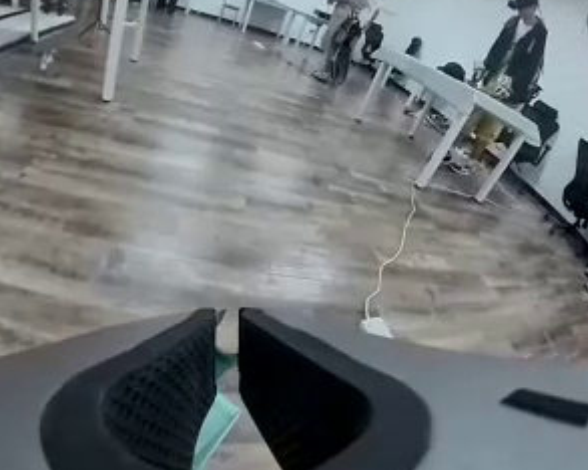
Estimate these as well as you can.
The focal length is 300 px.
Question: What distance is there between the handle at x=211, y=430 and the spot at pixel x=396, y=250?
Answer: They're about 4.0 ft apart.

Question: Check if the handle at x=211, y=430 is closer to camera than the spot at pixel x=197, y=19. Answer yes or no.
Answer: yes

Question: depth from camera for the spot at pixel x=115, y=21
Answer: Close to 3.6 ft.

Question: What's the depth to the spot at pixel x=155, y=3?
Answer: The spot at pixel x=155, y=3 sits about 14.1 ft away.

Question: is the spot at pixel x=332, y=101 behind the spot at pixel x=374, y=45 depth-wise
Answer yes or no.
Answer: no

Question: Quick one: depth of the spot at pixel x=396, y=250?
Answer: I'd estimate 5.0 ft.

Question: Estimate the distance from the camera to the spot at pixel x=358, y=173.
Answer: Roughly 6.5 ft from the viewpoint.

